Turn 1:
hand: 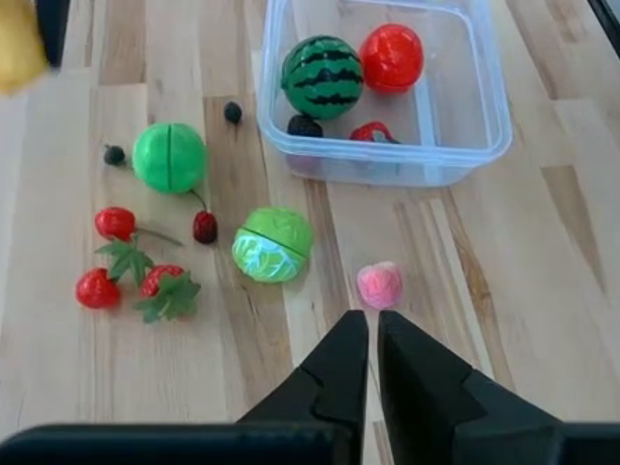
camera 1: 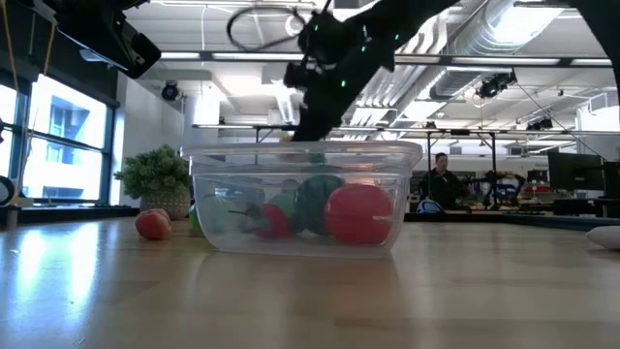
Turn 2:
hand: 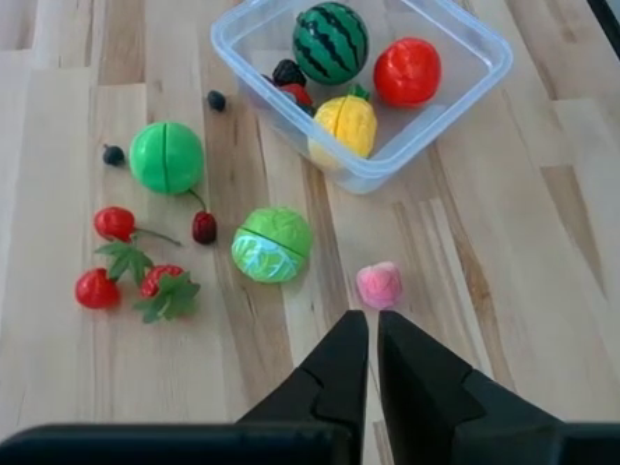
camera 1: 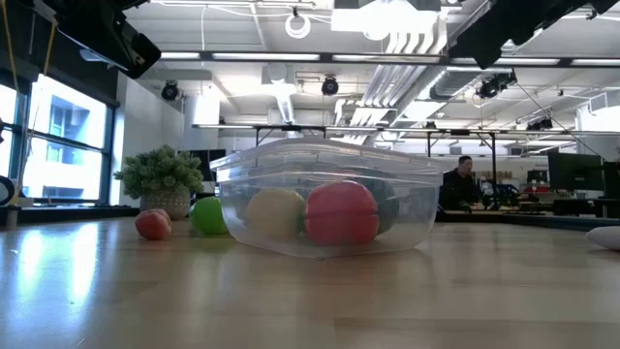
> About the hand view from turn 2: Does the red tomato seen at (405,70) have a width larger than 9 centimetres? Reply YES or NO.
NO
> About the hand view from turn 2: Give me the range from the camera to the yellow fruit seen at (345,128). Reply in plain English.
Around 31.7 centimetres.
